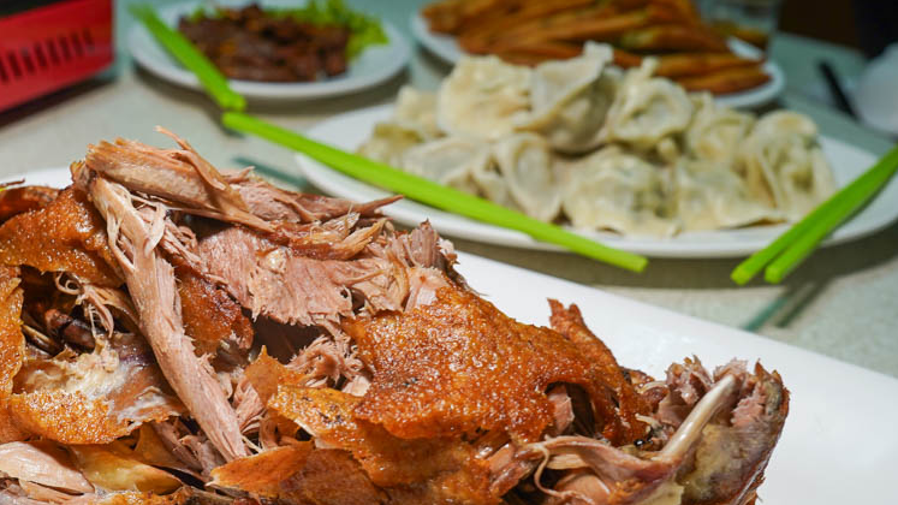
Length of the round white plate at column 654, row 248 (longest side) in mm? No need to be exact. about 237 mm
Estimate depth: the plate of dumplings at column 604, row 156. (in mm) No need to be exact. about 616 mm
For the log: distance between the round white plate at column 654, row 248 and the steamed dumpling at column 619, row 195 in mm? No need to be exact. about 45 mm
